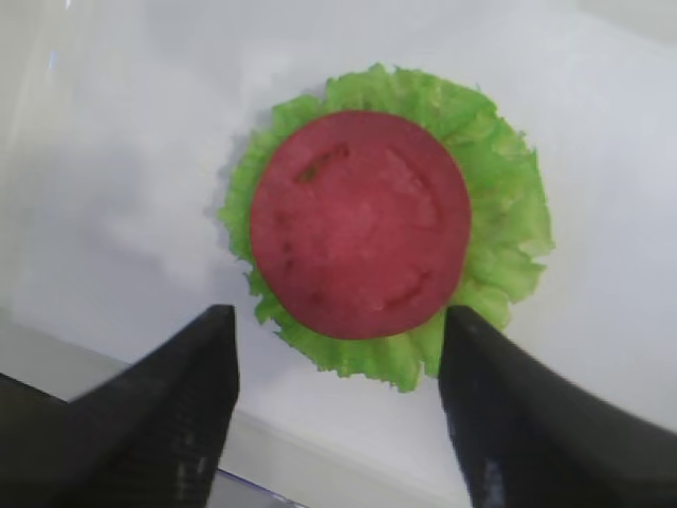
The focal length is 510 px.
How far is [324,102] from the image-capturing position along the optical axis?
0.189 metres

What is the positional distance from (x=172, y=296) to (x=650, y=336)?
0.201m

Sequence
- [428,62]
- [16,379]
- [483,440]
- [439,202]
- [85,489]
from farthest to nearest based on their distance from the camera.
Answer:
[16,379] > [428,62] > [439,202] > [483,440] > [85,489]

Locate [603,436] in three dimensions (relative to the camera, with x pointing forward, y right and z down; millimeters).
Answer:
(65, 33, 25)

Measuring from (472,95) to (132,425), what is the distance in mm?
149

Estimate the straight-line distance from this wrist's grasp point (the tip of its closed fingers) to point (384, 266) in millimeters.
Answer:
63

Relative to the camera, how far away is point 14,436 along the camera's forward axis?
2.55 inches

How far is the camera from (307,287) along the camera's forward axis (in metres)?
0.187

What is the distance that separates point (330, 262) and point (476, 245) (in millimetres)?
54

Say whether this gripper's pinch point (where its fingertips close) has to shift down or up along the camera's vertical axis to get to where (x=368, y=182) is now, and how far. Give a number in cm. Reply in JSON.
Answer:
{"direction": "up", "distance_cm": 4.4}

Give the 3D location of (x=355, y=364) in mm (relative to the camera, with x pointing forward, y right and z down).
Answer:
(203, 6, 50)

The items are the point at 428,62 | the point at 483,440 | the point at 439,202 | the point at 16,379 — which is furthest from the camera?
the point at 16,379

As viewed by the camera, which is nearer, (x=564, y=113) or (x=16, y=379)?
(x=564, y=113)

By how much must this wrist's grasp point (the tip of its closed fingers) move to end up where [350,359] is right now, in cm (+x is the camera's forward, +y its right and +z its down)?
(8.1, 0.4, 2.3)

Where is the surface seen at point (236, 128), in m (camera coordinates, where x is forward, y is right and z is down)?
(0.209, -0.043, -0.044)

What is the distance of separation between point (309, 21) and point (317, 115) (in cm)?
4.1

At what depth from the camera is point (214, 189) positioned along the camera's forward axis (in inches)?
8.45

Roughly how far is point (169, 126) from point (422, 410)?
0.161 meters

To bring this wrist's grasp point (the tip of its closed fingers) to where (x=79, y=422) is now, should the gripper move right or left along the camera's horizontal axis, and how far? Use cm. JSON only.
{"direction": "left", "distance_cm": 3.4}

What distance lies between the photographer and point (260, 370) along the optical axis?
0.751 feet

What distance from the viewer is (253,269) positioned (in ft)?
0.660

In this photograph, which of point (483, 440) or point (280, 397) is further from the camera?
point (280, 397)

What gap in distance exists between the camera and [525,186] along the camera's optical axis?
0.594 ft

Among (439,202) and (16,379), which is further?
(16,379)

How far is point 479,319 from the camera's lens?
111 millimetres

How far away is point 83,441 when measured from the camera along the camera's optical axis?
63mm

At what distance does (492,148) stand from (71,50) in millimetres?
169
